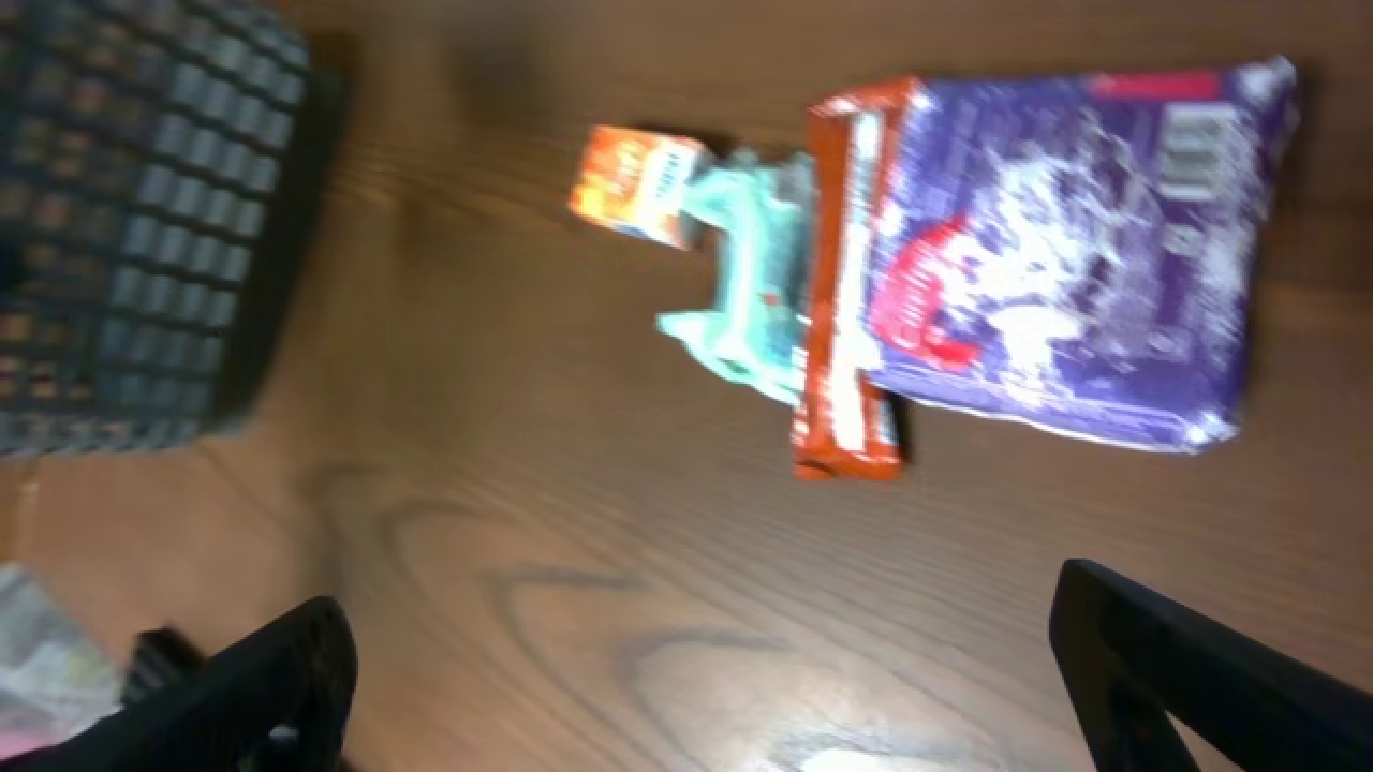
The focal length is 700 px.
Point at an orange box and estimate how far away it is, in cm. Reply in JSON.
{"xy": [640, 164], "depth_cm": 36.9}
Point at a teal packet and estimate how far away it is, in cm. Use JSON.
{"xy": [751, 200], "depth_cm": 31.7}
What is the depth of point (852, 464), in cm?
30.0
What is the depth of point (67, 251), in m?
0.43
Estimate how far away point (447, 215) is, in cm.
48.6
